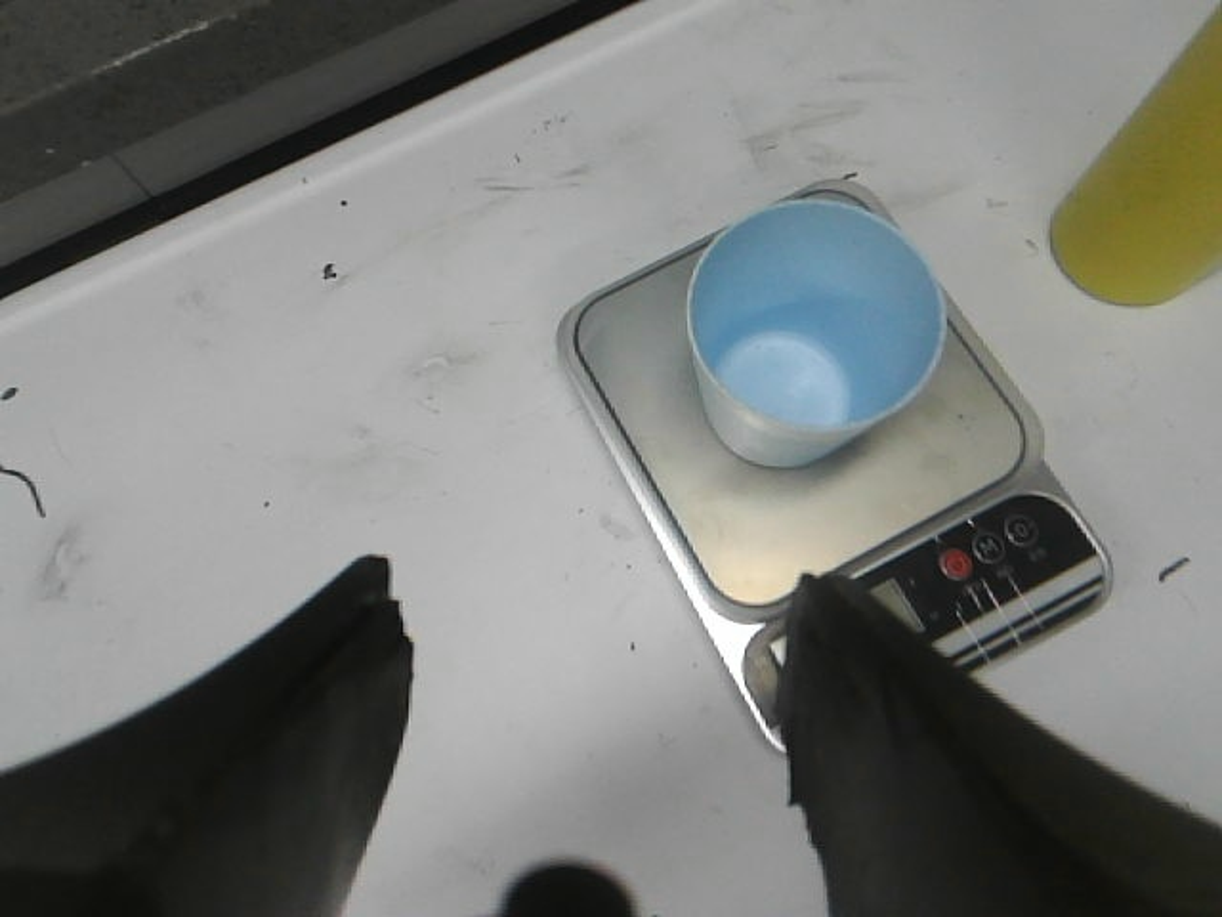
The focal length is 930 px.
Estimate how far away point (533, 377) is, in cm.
40.5
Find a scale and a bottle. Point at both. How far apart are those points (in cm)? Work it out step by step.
Scale: at (944, 511), depth ≈ 34.5 cm
Bottle: at (1135, 234), depth ≈ 36.6 cm
Offset across the image ≈ 13.3 cm
Depth offset = 36.6 - 34.5 = 2.1 cm
Straight-line distance = √(offset across the image² + depth offset²) = √(13.3² + 2.1²) = 13.5 cm
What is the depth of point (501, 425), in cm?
39.9
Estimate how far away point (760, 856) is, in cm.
34.1
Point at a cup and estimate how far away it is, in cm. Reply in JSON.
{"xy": [816, 310], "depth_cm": 33.7}
